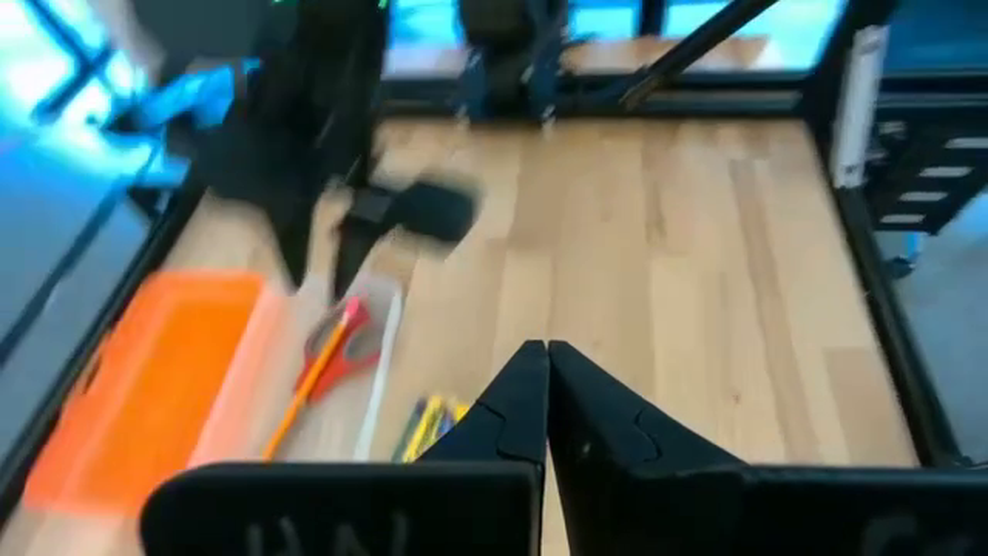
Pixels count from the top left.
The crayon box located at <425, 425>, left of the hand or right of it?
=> left
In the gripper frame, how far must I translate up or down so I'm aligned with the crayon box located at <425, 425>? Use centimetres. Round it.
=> down 18
